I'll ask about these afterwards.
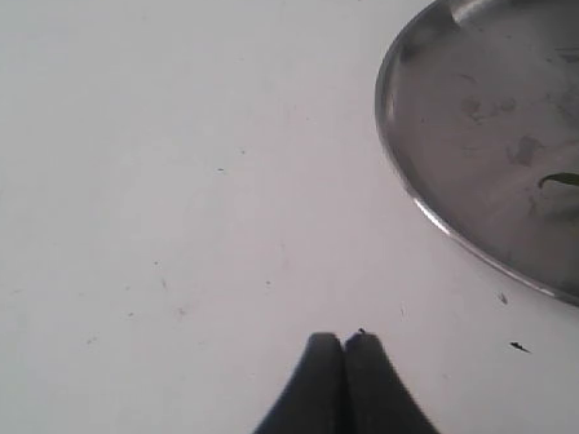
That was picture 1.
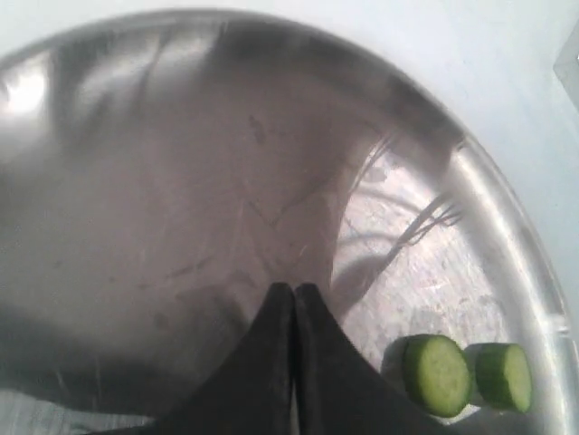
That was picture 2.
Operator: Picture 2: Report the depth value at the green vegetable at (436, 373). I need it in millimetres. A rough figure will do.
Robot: Approx. 158 mm
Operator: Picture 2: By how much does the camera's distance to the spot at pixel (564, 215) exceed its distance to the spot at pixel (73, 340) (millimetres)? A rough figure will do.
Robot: Approx. 146 mm
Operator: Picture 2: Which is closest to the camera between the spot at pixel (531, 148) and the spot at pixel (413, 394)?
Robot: The spot at pixel (413, 394)
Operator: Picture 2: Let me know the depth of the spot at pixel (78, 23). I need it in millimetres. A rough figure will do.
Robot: Approx. 146 mm
